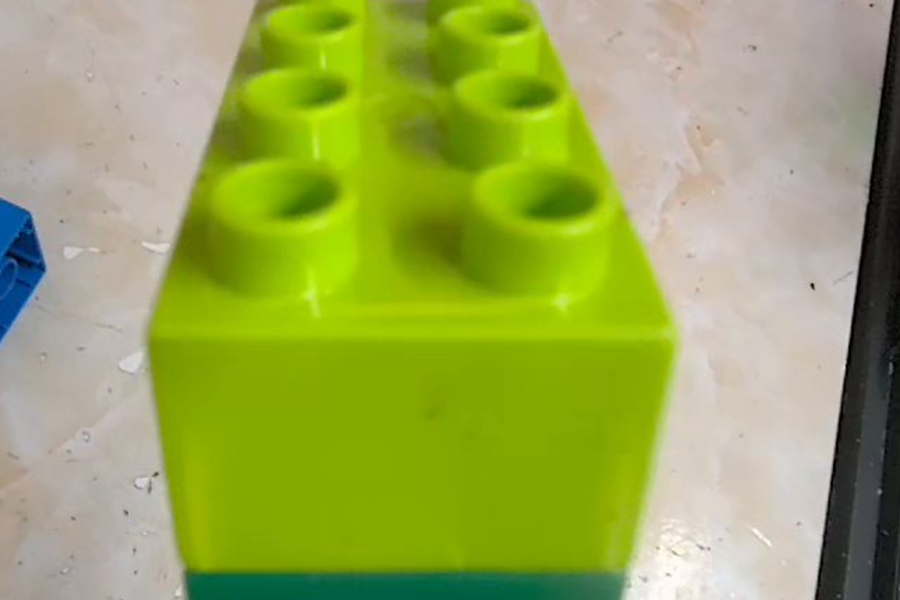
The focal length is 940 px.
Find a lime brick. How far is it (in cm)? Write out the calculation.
Location: (413, 340)
Endpoints: (170, 267), (649, 267)
Apparent size = 649 - 170 = 479 px
Real size ~ 3.1 cm
Depth = focal length * real size / apparent size = 940 * 3.1 / 479 = 6.1 cm
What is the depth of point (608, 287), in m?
0.06
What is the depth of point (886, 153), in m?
0.40
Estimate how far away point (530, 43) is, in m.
0.08
